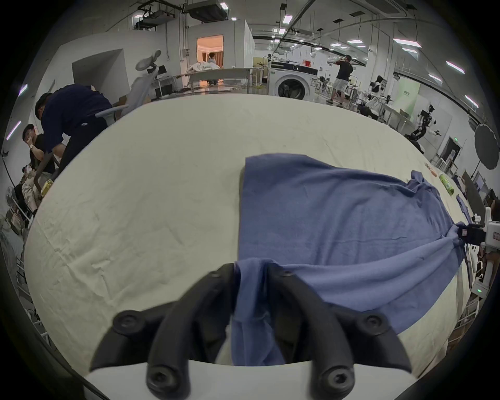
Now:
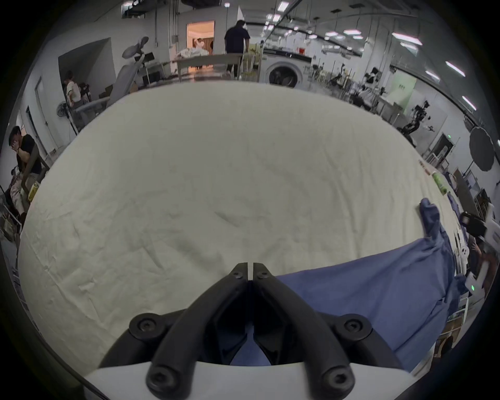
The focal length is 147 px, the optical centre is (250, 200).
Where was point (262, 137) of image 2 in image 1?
[275, 141]
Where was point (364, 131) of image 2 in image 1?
[368, 137]
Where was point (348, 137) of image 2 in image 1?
[353, 142]
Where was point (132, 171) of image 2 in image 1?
[157, 166]
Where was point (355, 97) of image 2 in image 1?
[362, 107]
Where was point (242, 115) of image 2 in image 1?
[256, 123]
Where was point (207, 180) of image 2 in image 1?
[227, 174]
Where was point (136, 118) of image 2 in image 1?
[156, 123]
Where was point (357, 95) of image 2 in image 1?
[364, 105]
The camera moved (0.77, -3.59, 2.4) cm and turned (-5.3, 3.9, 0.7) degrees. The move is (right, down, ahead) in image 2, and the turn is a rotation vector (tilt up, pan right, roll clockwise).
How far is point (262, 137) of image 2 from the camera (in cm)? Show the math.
In image 1: (275, 141)
Lens distortion: small
With the camera's turn undone = (275, 141) rotated by (5.3, -3.9, -0.7) degrees = (265, 125)
Parallax in y = 125 - 137 = -12 px
Pixels from centre = 125 - 200 = -75 px
Depth = (focal length · move down - pixels from centre · move ahead) / parallax = (147 · (-3.59) - (-75) · 2.4) / (-12) = (-527.73 - (-180)) / (-12) = -347.73 / (-12) = 29.0 cm
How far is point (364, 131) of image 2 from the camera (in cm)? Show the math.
In image 1: (368, 137)
Lens distortion: too large to triangulate
Depth ≈ 41.3 cm
